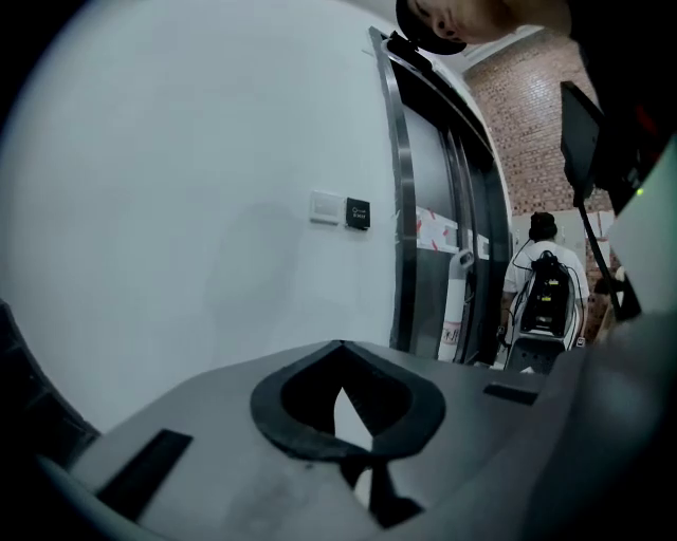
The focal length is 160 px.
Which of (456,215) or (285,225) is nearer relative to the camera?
(285,225)

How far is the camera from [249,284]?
0.367 m

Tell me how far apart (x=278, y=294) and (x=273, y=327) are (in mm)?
91

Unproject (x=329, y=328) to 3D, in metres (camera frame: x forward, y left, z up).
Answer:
(0.460, 0.033, -0.182)

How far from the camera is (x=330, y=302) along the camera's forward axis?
461 millimetres

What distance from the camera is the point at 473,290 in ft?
3.663

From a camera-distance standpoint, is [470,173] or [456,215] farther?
[470,173]

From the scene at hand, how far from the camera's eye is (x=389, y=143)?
55.1 centimetres

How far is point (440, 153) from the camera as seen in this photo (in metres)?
1.064

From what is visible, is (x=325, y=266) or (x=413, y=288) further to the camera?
(x=413, y=288)

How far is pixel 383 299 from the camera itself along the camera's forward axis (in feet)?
1.784

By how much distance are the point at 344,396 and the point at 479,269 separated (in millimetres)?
1790

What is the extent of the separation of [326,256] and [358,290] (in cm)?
14.9

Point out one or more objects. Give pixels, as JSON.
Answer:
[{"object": "backpack", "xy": [544, 284]}, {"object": "white wall", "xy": [189, 210]}]

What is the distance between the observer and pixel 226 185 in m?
0.332

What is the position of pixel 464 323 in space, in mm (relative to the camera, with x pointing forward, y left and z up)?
(1138, -1080, -491)

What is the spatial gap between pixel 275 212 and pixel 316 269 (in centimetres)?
19.1

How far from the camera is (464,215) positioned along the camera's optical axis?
1.112 metres
